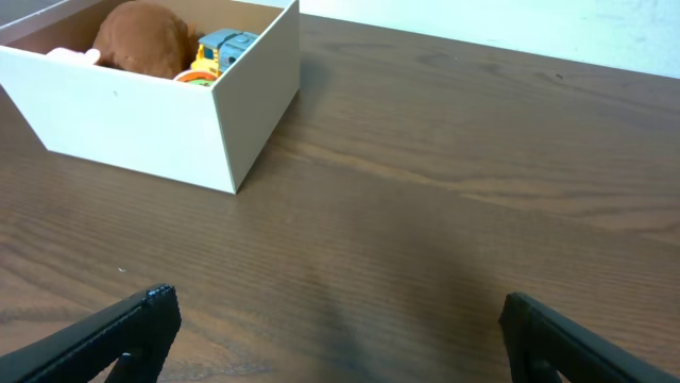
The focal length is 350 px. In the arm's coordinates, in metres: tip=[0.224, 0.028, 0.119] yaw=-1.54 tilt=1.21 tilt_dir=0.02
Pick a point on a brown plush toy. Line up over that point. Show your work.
Brown plush toy: at (145, 42)
Going straight down, the gripper lands: below the image
Error right in the image: about -0.180 m
Error up in the image: about 0.283 m
Image right, in the arm's axes = (cos(yaw), sin(yaw)) = (cos(-1.54), sin(-1.54)) = (0.031, -1.000)
Image up, in the arm's axes = (-sin(yaw), cos(yaw)) = (1.000, 0.031)
Move = error right * image right + error up * image up = -0.180 * (0.031, -1.000) + 0.283 * (1.000, 0.031) = (0.277, 0.189) m
Target = tip + move = (0.224, 0.028) + (0.277, 0.189) = (0.501, 0.217) m
Distance to move = sqrt(0.277^2 + 0.189^2) = 0.335 m
Lined up before the move (within 0.02 m)? 0.335 >= 0.02, so no
